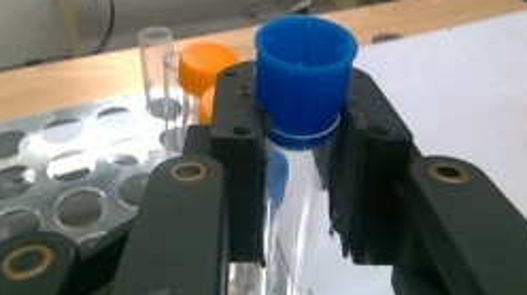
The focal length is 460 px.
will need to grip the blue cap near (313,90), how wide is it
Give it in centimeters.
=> 1.8cm
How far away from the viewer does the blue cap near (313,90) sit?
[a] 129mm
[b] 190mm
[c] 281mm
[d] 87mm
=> [d] 87mm
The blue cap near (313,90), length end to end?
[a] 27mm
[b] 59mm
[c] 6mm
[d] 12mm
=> [a] 27mm
